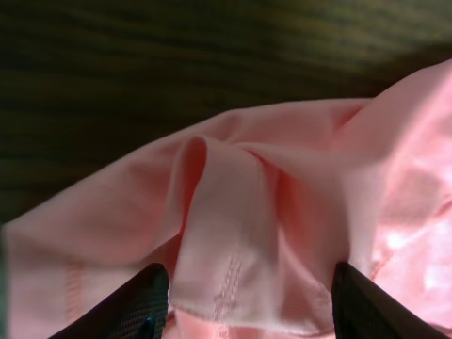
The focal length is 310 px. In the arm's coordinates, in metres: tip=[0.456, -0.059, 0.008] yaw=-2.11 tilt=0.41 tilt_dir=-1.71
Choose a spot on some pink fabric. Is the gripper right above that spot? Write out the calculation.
Pink fabric: at (387, 183)
Going straight down, the gripper lands at: (241, 278)
Error right in the image ≈ 0.053 m
Error up in the image ≈ 0.026 m
Image right, in the arm's axes = (cos(yaw), sin(yaw)) = (cos(-2.11), sin(-2.11)) = (-0.513, -0.858)
Image up, in the arm's axes = (-sin(yaw), cos(yaw)) = (0.858, -0.513)
Move = error right × image right + error up × image up = 0.053 × (-0.513, -0.858) + 0.026 × (0.858, -0.513) = (-0.005, -0.059) m
Target = tip + move = (0.456, -0.059) + (-0.005, -0.059) = (0.451, -0.118) m
Distance to move = √((-0.005)² + (-0.059)²) = 0.059 m
Lined up (within 0.02 m)? 0.059 ≥ 0.02, so no
